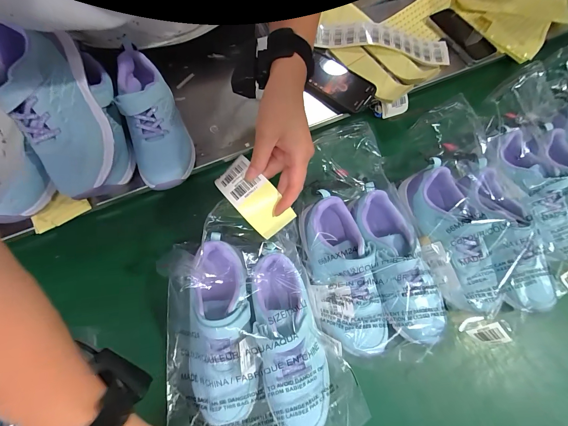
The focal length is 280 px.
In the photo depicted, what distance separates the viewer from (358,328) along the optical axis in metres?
0.379

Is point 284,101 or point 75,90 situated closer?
point 284,101

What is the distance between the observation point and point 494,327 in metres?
0.366

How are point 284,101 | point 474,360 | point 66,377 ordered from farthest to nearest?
1. point 474,360
2. point 284,101
3. point 66,377

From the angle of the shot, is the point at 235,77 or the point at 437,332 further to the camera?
the point at 437,332

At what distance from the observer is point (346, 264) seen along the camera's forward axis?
37.7cm

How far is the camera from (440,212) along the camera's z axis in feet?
1.385

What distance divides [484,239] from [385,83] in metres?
0.339

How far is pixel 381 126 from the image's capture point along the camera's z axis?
561mm

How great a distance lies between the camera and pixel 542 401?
0.400 meters

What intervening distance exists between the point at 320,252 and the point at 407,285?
131mm

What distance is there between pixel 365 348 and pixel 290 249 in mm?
168

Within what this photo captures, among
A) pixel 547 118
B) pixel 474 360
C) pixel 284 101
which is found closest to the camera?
pixel 284 101

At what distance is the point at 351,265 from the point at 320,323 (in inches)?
4.08

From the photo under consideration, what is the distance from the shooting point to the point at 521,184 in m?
0.462

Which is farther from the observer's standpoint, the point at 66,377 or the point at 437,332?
the point at 437,332

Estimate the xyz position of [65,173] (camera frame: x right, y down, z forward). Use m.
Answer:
(-0.283, -0.050, 0.357)

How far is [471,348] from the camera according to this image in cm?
42.1

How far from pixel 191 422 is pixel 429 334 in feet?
1.132

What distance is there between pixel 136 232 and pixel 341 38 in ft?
1.807

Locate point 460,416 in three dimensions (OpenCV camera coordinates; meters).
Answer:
(0.252, 0.290, 0.394)

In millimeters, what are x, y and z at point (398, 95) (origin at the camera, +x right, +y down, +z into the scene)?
(220, -226, 530)

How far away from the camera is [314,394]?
343 millimetres
